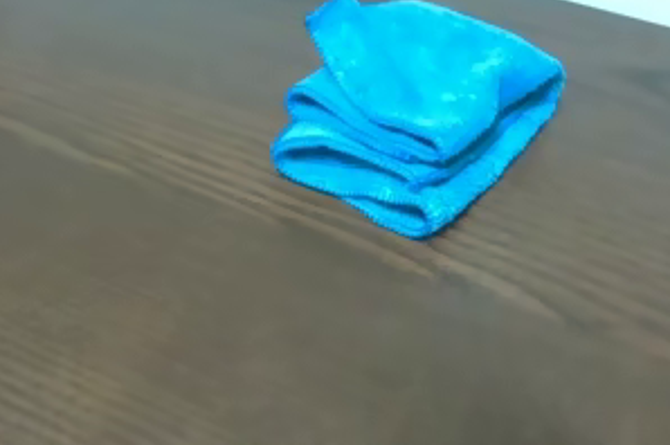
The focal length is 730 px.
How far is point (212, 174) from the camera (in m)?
0.371
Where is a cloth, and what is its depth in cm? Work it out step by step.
Location: (426, 104)
Edge pixels: (318, 72), (513, 159)
Span in pixels = sqrt((513 - 318)^2 + (159 - 72)^2) = 214 px
True span ≈ 11.2 cm
Depth = focal length * true span / span in pixels = 730 * 11.2 / 214 = 38.2 cm
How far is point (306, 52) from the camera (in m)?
0.473
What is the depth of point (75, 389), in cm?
27.1
